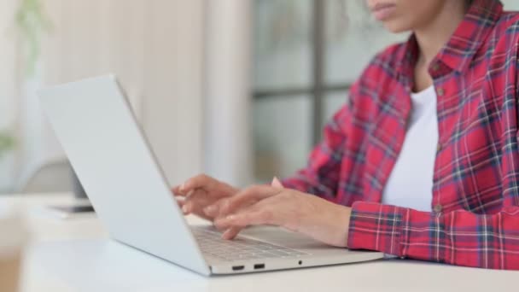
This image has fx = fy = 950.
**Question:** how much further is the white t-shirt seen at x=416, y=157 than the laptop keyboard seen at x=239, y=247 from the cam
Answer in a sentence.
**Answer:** The distance from the camera to the white t-shirt seen at x=416, y=157 exceeds that to the laptop keyboard seen at x=239, y=247 by 318 mm.

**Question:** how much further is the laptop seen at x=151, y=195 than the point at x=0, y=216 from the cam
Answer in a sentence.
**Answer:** The distance from the camera to the laptop seen at x=151, y=195 exceeds that to the point at x=0, y=216 by 333 mm.

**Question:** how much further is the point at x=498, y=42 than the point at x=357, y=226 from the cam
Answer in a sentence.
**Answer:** The distance from the camera to the point at x=498, y=42 exceeds that to the point at x=357, y=226 by 200 mm.

